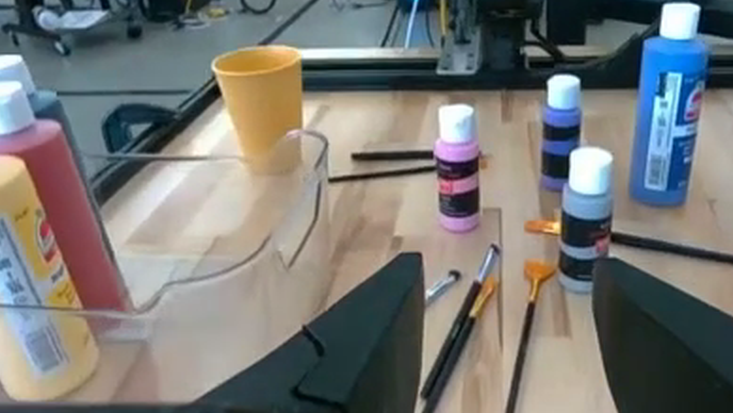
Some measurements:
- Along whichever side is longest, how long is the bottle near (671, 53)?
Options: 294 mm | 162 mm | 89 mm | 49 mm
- 162 mm
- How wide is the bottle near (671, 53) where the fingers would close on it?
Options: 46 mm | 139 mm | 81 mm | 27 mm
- 46 mm
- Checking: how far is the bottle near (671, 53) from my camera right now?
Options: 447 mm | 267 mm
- 447 mm
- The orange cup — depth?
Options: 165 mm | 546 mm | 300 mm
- 546 mm
